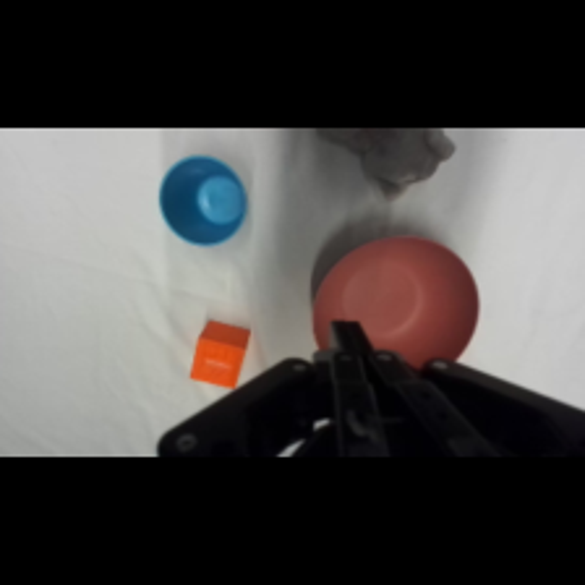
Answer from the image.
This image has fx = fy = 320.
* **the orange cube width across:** 56 millimetres
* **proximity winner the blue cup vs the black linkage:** the black linkage
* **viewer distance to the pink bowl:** 389 millimetres
